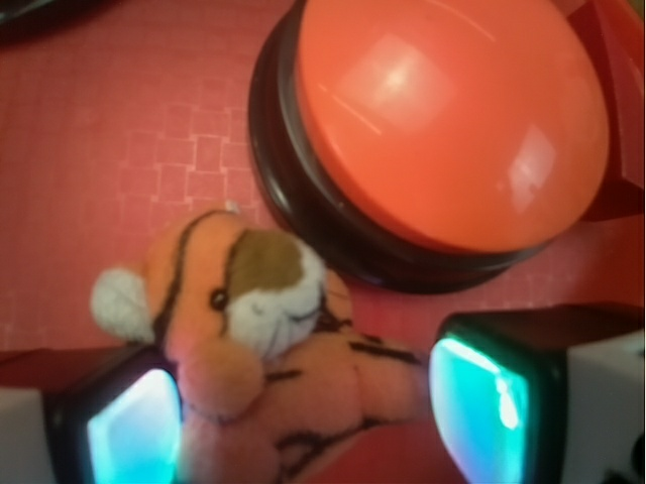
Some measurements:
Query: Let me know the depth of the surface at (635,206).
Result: 8.4 cm.
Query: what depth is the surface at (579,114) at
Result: 6.4 cm.
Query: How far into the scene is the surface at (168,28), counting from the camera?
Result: 9.1 cm.
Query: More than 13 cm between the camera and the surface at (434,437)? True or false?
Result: False.
